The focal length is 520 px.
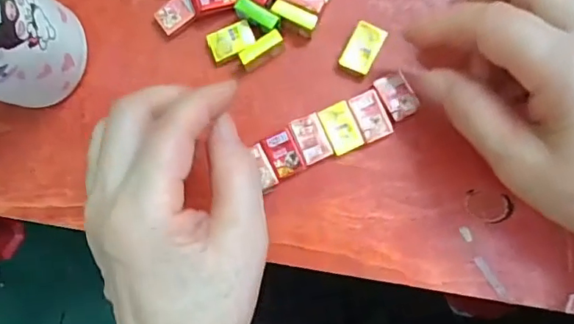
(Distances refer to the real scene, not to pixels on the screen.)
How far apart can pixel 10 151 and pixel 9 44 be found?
0.10 metres

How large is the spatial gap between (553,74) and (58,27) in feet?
0.74

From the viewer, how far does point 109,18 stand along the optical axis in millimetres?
298

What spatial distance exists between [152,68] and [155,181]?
0.12 meters

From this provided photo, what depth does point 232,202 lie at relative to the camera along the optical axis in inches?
8.41

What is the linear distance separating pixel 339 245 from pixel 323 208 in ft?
0.07

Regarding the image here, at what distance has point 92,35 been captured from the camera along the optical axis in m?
0.30

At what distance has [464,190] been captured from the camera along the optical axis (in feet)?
0.95

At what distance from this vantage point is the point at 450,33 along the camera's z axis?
9.51 inches

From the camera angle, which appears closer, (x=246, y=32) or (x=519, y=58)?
(x=519, y=58)

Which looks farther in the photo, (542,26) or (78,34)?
(78,34)

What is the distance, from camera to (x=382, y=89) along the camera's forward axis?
0.29 metres

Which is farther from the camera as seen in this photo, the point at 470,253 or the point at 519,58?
the point at 470,253

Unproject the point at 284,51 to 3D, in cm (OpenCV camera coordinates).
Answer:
(-0.2, -6.2, 29.6)

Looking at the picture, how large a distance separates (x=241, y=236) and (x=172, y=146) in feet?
0.15

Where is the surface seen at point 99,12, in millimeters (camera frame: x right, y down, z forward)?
(-111, -88, 299)

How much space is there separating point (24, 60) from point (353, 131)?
0.559 feet

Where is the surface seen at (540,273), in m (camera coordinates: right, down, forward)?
(0.131, 0.059, 0.288)

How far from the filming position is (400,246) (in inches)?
11.33

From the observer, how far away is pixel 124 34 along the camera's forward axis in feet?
0.97

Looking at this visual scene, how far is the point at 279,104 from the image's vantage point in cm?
29.6
